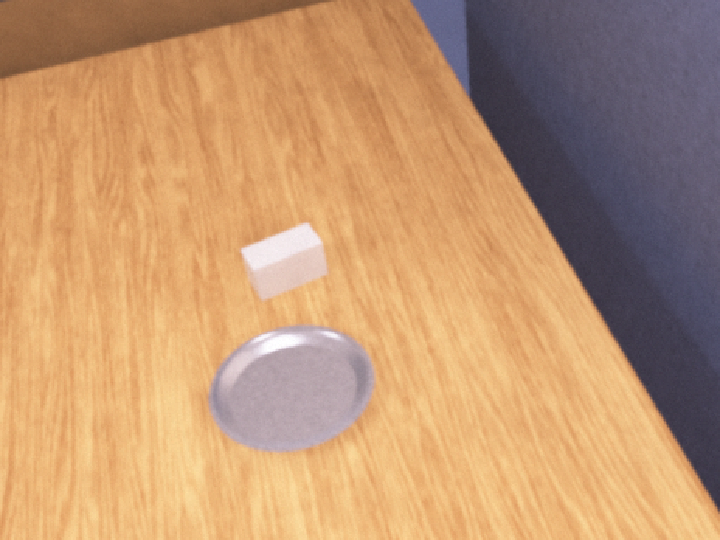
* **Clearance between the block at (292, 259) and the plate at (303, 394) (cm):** 7.4 cm
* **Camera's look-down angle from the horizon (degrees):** 41 degrees
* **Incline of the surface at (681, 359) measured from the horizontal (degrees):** 90 degrees
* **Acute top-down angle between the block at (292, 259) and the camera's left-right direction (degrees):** 26 degrees
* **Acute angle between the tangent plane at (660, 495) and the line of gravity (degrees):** 90 degrees
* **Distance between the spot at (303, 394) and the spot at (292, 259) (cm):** 20.1 cm
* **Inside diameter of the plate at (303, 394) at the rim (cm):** 18.9 cm
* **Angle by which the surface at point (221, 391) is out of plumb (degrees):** 60 degrees
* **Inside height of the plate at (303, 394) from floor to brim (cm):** 1.1 cm
